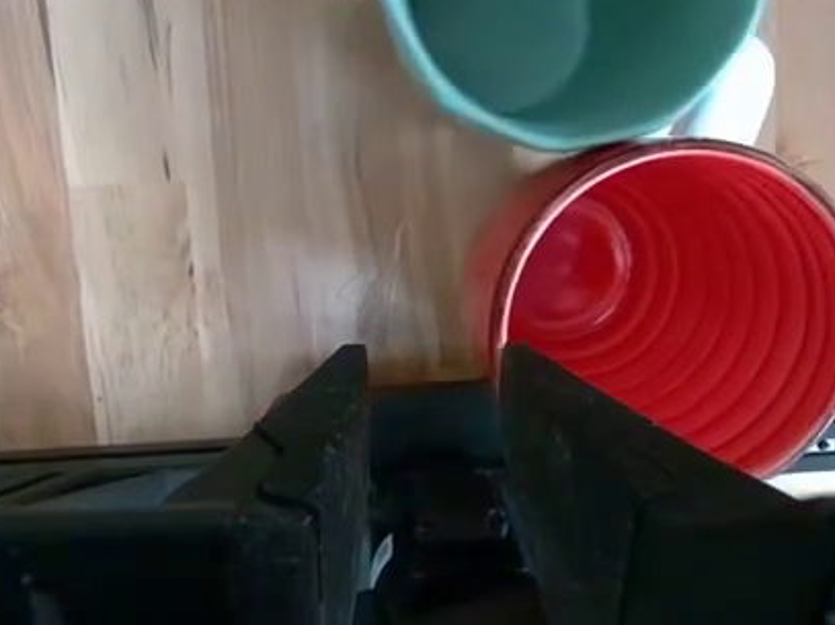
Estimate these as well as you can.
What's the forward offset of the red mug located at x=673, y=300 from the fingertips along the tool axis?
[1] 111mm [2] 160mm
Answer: 1
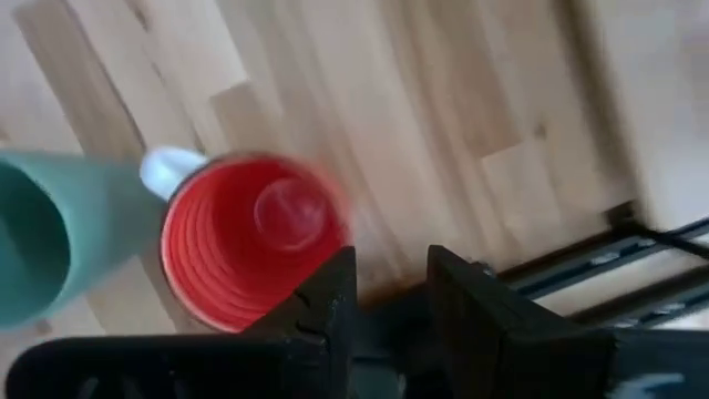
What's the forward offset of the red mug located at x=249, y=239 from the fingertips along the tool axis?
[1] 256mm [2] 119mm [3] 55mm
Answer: 2
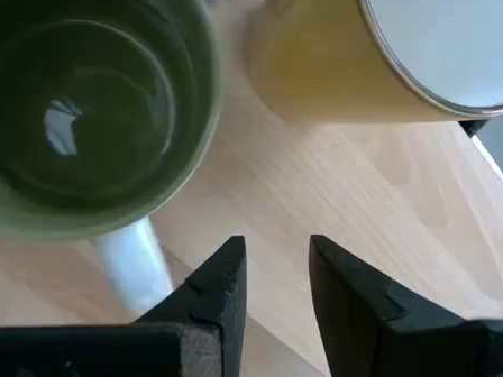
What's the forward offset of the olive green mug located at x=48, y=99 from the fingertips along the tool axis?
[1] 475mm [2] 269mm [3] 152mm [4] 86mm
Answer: 4
